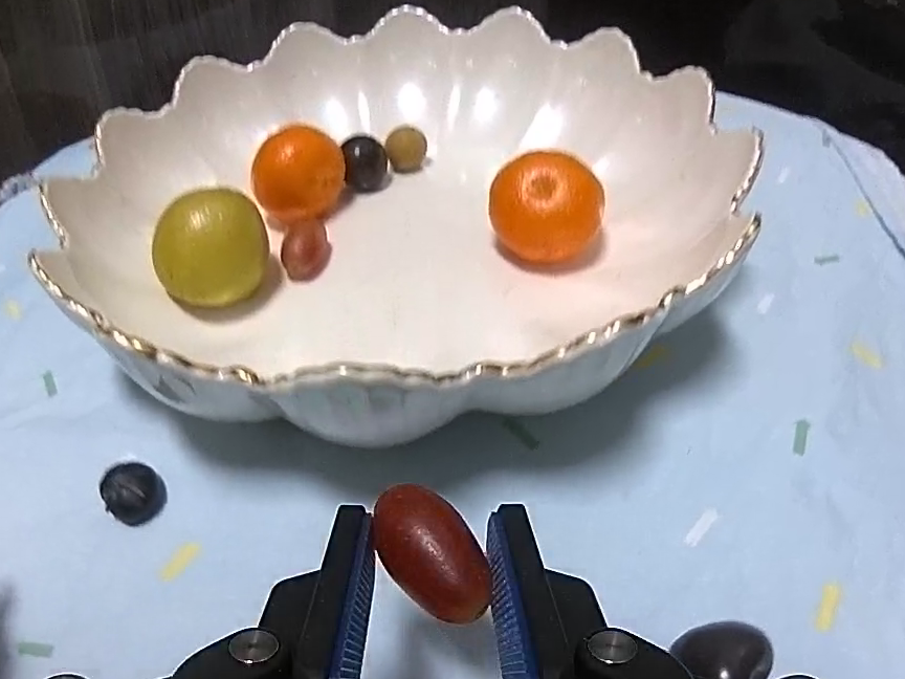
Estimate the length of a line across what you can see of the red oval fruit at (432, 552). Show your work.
True size ≈ 1.6 cm
Edges: (395, 581), (467, 527)
Apparent size = sqrt((467 - 395)^2 + (581 - 527)^2) = 90 px
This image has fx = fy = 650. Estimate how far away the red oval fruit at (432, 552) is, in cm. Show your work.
Distance from the camera = focal length * true size / apparent size = 650 * 1.6 / 90 = 11.6 cm
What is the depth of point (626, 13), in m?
0.516
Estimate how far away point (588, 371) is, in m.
0.155
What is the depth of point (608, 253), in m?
0.258
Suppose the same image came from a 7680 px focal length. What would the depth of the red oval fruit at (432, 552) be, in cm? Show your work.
Distance from the camera = focal length * true size / apparent size = 7680 * 1.6 / 90 = 136.5 cm
